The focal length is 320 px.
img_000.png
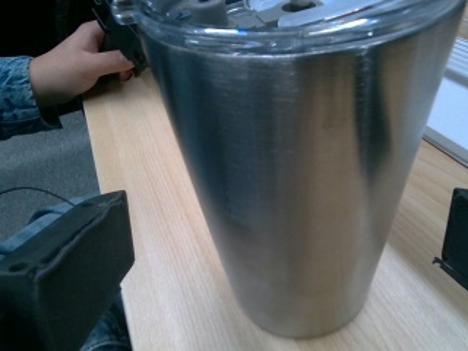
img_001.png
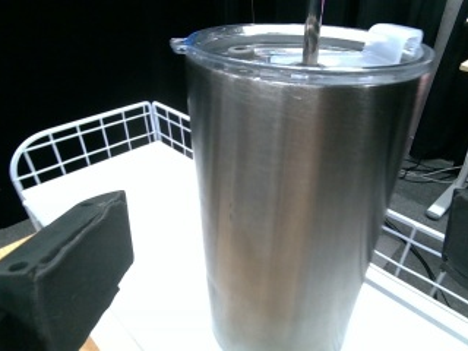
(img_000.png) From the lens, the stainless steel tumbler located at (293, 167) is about 90 mm away.
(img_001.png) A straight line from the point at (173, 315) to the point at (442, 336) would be 185 mm long.
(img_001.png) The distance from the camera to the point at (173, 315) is 228 mm.
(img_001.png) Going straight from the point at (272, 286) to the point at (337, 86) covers 88 mm.
